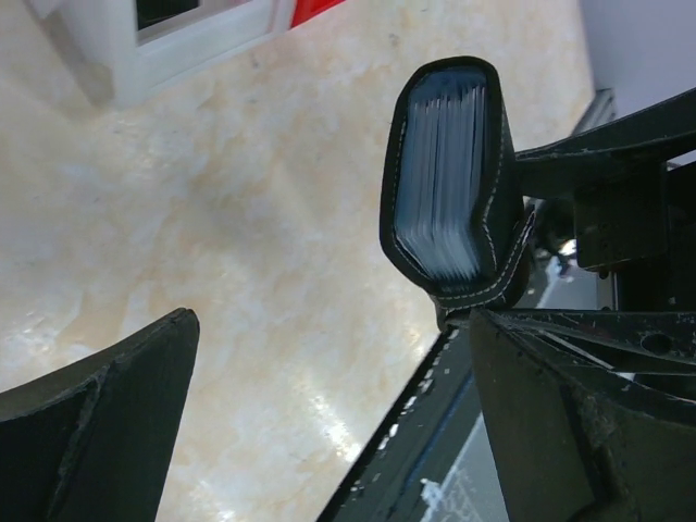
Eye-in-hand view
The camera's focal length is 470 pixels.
Question: Has the spot at (228, 219) got more than 0.1 m of space between it and the camera? (Y/N)
Answer: Y

Question: What's the depth to the spot at (99, 173)?
Answer: Approx. 0.241 m

Question: Can you tell how far the spot at (557, 430) is from the camera?
Answer: Approx. 0.091 m

